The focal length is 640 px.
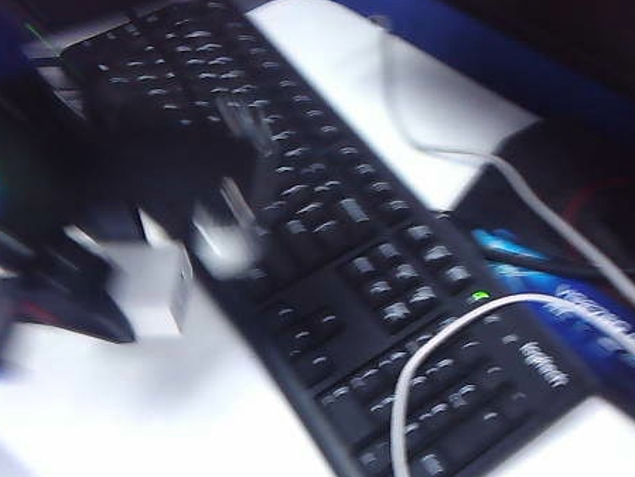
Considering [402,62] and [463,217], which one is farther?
[402,62]

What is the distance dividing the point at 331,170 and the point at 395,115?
11.9 cm

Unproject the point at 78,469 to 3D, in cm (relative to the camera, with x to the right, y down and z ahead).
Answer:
(-12.8, 12.3, 34.7)

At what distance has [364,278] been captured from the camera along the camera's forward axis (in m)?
0.396

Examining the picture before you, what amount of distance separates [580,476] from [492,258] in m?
0.148

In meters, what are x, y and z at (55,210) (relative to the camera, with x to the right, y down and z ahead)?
(-0.102, -0.011, 0.261)

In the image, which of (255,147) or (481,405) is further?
(481,405)

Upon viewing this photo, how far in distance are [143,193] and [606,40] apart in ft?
0.804

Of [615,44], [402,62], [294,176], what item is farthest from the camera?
[402,62]

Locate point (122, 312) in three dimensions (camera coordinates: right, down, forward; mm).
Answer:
(-88, 34, 296)

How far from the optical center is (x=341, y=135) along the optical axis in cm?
47.4

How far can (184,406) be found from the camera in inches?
14.48

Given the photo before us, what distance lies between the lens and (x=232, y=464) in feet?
1.138

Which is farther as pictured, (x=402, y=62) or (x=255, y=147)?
(x=402, y=62)

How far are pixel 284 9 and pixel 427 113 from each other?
0.189 meters

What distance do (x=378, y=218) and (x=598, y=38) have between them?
0.544 ft

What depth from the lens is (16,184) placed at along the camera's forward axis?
0.821 ft

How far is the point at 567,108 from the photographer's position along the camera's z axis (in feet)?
1.751

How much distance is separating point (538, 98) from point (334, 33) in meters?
0.197

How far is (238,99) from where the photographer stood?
1.633 ft

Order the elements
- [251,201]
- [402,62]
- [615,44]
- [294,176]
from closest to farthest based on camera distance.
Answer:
[251,201] < [615,44] < [294,176] < [402,62]

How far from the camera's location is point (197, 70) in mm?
521

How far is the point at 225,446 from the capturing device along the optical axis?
1.159 ft
